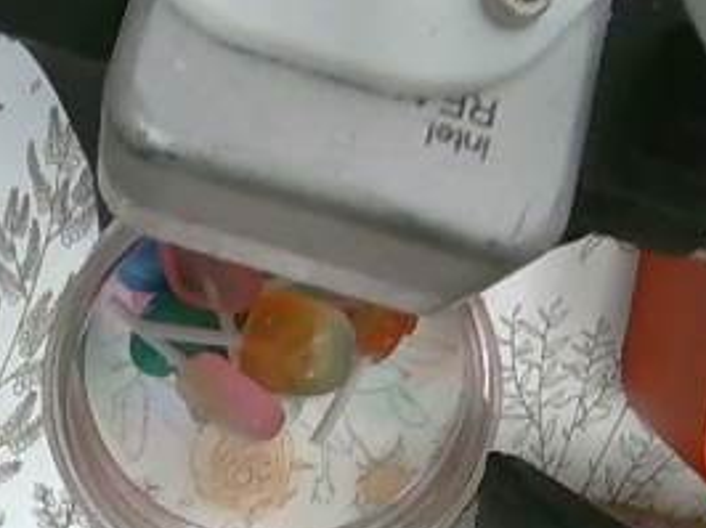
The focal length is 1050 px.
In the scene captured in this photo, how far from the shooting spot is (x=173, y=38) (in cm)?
8.6

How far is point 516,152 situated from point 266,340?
0.375 ft

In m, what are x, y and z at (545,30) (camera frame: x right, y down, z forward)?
(0.015, -0.019, 0.089)

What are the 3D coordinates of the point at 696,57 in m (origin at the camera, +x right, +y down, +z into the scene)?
(0.029, -0.017, 0.094)

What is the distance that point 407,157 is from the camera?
0.088 metres

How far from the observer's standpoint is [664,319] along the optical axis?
254 mm

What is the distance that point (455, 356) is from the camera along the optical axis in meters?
0.168

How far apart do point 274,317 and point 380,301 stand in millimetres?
90

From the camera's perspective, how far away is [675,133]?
0.094m

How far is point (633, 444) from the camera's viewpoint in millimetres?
283

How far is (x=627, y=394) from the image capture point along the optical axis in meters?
0.276

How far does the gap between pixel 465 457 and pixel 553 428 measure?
124 mm

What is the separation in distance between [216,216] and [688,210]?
0.041 metres

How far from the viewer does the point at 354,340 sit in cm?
20.1

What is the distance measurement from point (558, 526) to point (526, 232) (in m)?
0.041

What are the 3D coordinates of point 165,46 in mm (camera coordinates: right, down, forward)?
(-15, -18, 85)

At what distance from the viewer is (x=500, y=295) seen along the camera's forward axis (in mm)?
271
